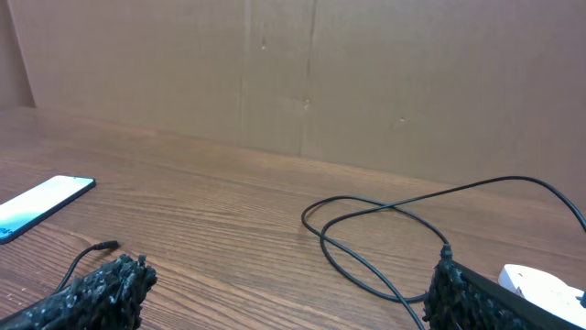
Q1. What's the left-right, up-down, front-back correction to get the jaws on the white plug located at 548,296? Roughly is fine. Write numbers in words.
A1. Right two hundred thirty-five millimetres, down one hundred fifty-two millimetres and forward one hundred twenty-five millimetres

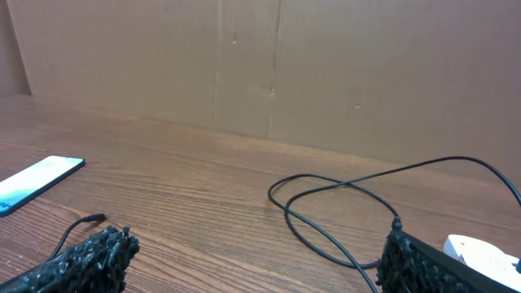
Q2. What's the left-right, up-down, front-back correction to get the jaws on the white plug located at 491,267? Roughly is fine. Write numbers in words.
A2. Right two hundred thirty-four millimetres, down one hundred fifty millimetres and forward one hundred nineteen millimetres

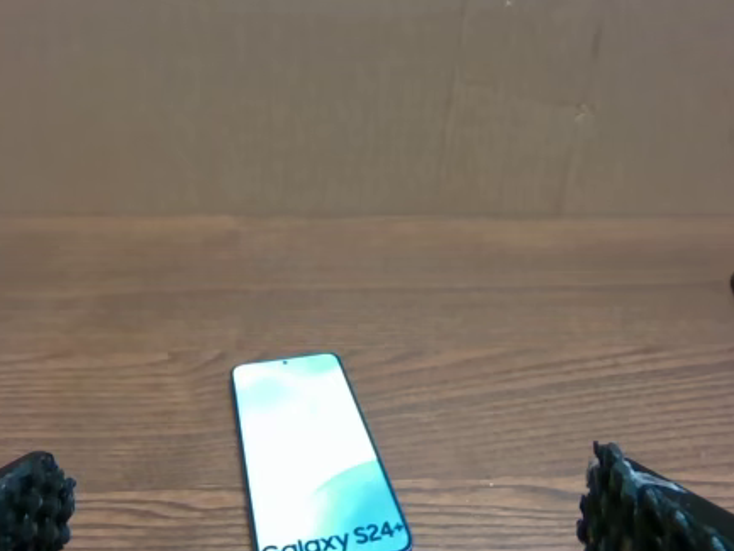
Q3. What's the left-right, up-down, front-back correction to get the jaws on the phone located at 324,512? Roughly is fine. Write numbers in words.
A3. Left three millimetres, down one hundred fifty-two millimetres and forward one hundred twenty-eight millimetres

